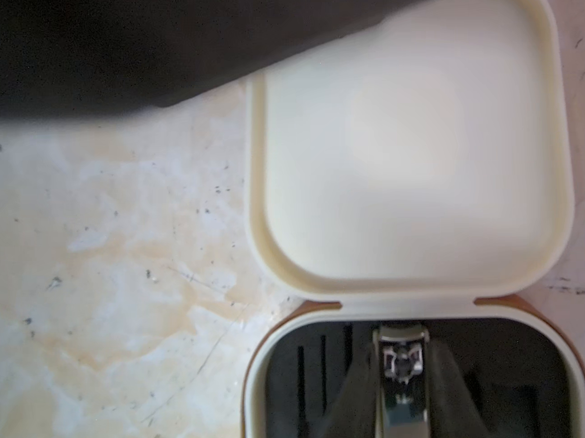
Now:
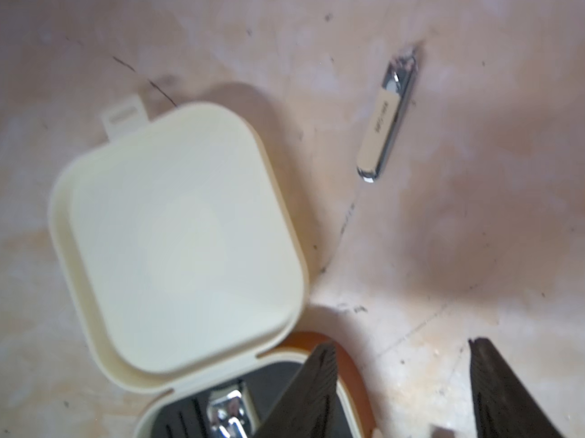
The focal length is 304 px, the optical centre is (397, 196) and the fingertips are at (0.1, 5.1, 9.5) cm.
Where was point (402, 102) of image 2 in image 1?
out of view
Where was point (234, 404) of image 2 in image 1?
[416, 351]
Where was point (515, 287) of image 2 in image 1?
out of view
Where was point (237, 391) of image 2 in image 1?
[422, 337]
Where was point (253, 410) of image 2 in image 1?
[436, 367]
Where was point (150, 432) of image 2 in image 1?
[277, 348]
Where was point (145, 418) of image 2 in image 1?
[284, 329]
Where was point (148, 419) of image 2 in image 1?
[288, 332]
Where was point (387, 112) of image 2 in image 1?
out of view
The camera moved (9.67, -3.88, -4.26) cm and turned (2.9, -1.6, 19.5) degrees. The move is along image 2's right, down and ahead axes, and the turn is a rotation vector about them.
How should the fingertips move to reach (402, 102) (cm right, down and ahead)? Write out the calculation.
In image 1: out of view, so can't triangulate
Estimated depth ≈ 15.1 cm
Right of the camera ≈ 0.3 cm
Down from the camera ≈ -4.3 cm
Offset = (right, down, depth) − fingertips = (0.3, -4.3, 15.1) − (0.1, 5.1, 9.5) = (0.2, -9.4, 5.6) cm
Between the fingers? no
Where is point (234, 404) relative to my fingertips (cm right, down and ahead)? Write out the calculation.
In image 1: (416, 351)
Lens distortion: small
Without the rotation = (416, 351) rotated by (-2.9, 1.6, -19.5) degrees = (480, 354)
Disparity in x = 480 − 234 = 246 px
Pixels from centre = 480 − 397 = 83 px
Depth = (focal length × move right − pixels from centre × move ahead) ÷ disparity = (304 × 9.67 − 83 × (-4.26)) ÷ 246 = (2939.68 − (-353.58)) ÷ 246 = 3293.26 ÷ 246 = 13.4 cm
Right of the camera ≈ -7.2 cm
Down from the camera ≈ 8.6 cm
Offset = (right, down, depth) − fingertips = (-7.2, 8.6, 13.4) − (0.1, 5.1, 9.5) = (-7.3, 3.5, 3.9) cm
Between the fingers? no
